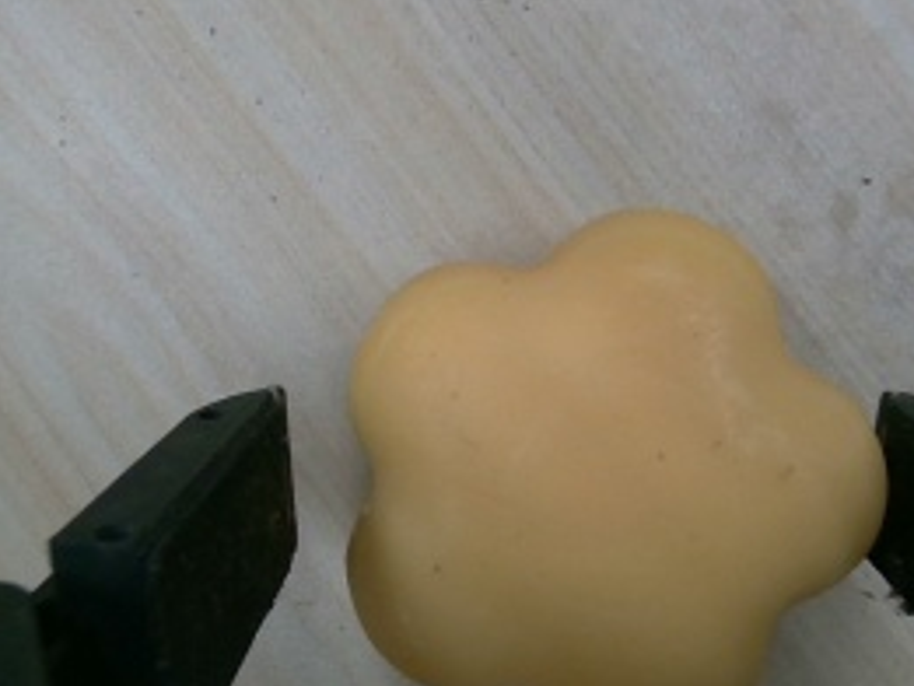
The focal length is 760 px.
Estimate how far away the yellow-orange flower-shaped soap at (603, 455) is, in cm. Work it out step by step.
True size ≈ 5.6 cm
Edge pixels: (423, 680), (757, 266)
Apparent size = sqrt((757 - 423)^2 + (680 - 266)^2) = 532 px
Depth = focal length * true size / apparent size = 760 * 5.6 / 532 = 8.0 cm
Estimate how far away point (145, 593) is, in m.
0.062
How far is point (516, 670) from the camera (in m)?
0.077
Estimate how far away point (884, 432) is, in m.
0.088
